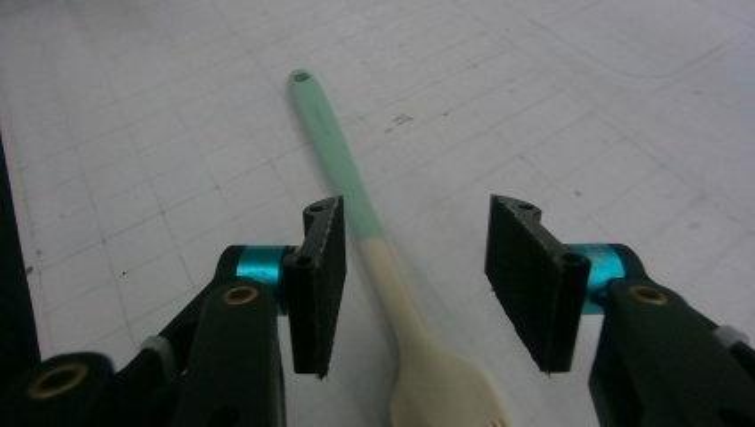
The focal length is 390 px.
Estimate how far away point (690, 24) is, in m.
0.225
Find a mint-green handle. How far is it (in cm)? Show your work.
Position in the image: (310, 100)
Edges: (321, 160), (347, 149)
Size in pixels = sqrt((347 - 321)**2 + (160 - 149)**2) = 28 px
Physical size ~ 1.3 cm
Distance from the camera = focal length * physical size / size in pixels = 390 * 1.3 / 28 = 18.1 cm
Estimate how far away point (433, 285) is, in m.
0.140
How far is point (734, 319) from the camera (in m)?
0.132
